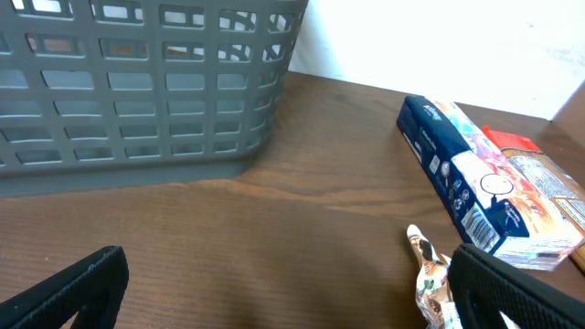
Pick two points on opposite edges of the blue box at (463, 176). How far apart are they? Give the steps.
Actual span ~ 26.4 cm
Opposite edges: (400, 113), (553, 267)
Apparent span = sqrt((553 - 400)**2 + (267 - 113)**2) = 217 px
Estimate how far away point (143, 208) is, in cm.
26.5
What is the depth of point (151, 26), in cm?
18.0
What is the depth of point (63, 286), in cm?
6.8
